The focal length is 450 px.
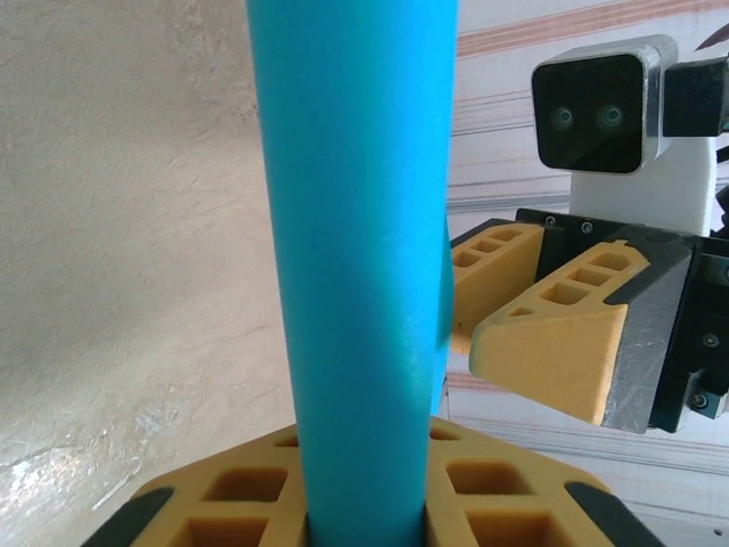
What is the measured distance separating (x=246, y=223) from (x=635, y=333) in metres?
0.221

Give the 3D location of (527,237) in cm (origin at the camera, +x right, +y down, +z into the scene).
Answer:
(6.2, -1.2, 16.4)

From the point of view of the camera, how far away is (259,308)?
291 millimetres

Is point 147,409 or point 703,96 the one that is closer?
point 703,96

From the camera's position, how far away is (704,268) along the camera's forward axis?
0.481ft

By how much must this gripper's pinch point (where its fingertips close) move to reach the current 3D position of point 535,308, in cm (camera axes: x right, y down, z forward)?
(4.7, -2.4, 2.6)

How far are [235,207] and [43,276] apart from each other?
4.67 inches

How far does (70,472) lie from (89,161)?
0.127 m

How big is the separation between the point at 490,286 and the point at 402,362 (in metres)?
0.112

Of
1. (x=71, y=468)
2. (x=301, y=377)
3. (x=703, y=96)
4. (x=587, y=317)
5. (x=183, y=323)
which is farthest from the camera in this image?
(x=183, y=323)

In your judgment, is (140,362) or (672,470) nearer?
(140,362)

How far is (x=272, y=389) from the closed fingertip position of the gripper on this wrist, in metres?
0.223

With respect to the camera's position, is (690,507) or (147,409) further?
(690,507)

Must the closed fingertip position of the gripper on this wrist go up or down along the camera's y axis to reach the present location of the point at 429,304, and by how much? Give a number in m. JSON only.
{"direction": "up", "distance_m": 0.030}

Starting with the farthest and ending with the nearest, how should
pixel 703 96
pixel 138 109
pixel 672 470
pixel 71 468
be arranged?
pixel 672 470 → pixel 138 109 → pixel 71 468 → pixel 703 96

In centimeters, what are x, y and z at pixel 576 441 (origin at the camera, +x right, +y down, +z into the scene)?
(35.0, 27.5, 70.9)

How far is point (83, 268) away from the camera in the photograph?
0.596 ft

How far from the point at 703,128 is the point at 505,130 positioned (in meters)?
0.504

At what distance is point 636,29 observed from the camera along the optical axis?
0.537 metres

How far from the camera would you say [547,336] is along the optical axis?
115 mm

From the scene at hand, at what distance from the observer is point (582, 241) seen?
0.170 m

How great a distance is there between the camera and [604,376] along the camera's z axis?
115mm

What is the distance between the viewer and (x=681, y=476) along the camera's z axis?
65.2 cm

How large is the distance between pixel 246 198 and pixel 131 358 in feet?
0.392

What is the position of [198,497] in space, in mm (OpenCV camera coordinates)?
(-23, 32, 62)

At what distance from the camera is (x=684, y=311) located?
0.486ft

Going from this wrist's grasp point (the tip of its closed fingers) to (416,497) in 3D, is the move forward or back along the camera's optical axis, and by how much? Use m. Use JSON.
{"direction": "back", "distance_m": 0.036}
